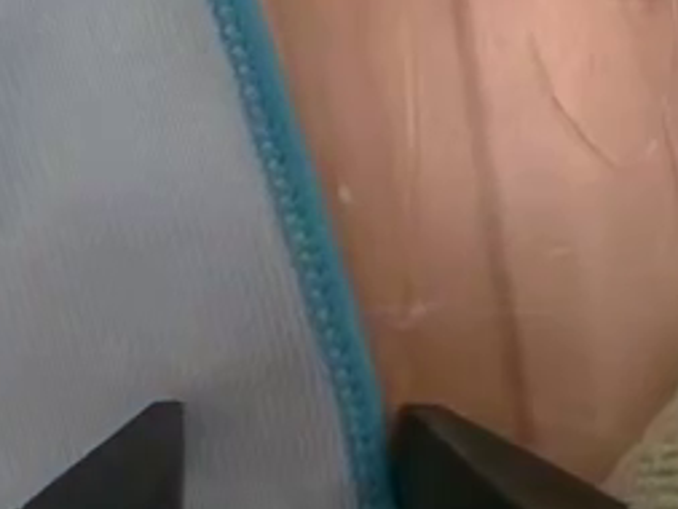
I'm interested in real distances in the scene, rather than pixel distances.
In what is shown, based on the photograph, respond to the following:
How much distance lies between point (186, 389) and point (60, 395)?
1.6cm

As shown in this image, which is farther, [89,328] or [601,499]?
[89,328]

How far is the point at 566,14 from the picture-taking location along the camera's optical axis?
0.356 feet

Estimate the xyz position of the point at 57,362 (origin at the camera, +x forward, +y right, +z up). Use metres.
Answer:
(0.105, -0.035, -0.014)

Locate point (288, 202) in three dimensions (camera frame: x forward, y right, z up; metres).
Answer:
(0.106, -0.006, 0.006)

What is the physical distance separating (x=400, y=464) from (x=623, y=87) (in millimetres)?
52

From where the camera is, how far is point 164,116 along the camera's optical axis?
10.5 centimetres

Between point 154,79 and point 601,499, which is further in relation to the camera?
point 154,79

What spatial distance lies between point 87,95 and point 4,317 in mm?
30

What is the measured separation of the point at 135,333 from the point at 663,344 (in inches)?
2.49

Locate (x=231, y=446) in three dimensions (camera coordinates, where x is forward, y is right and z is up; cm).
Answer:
(10.6, -1.3, -2.4)

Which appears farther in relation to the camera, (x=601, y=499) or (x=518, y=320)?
(x=518, y=320)

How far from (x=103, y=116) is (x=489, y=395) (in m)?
0.058

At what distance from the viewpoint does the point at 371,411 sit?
10.7 cm

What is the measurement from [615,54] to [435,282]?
0.111ft

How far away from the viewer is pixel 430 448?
0.096 meters

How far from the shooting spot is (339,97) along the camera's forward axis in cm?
10.7

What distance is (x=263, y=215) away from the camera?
106 mm

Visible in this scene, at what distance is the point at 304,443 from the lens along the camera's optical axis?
107 mm

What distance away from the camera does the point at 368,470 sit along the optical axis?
0.107 metres

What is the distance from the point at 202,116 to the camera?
0.347 ft
